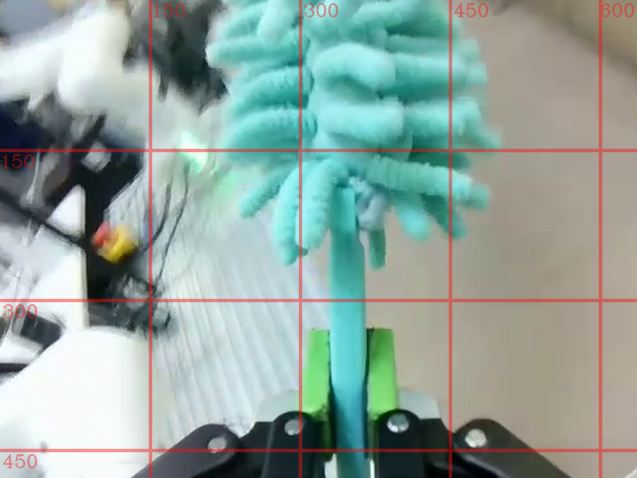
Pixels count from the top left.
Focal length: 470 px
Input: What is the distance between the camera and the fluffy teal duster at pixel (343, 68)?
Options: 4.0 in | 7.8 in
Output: 4.0 in
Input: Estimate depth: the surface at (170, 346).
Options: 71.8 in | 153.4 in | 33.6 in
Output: 33.6 in
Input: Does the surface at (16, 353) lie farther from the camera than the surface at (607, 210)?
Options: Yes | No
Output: Yes
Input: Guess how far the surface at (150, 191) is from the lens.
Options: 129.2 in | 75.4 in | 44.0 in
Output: 44.0 in
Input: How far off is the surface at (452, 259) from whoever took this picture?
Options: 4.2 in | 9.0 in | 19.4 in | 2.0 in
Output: 19.4 in
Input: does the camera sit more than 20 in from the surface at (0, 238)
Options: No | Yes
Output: Yes
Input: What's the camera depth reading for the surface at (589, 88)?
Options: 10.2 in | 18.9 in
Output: 18.9 in
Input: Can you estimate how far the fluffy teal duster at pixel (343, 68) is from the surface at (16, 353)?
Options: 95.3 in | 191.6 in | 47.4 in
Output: 47.4 in
